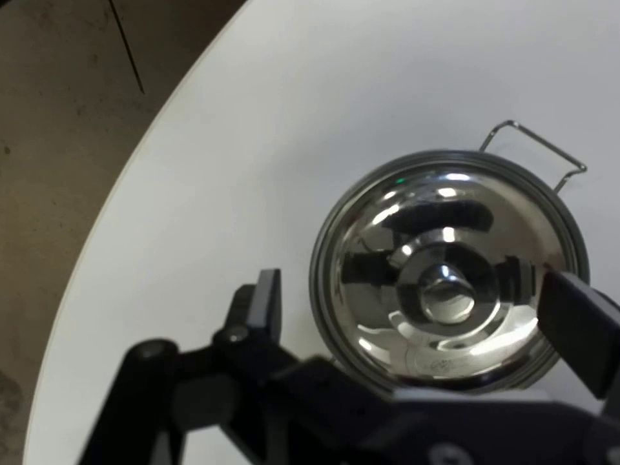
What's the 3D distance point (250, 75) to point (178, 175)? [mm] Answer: roughly 58 mm
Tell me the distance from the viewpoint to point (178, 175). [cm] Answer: roughly 23.0 cm
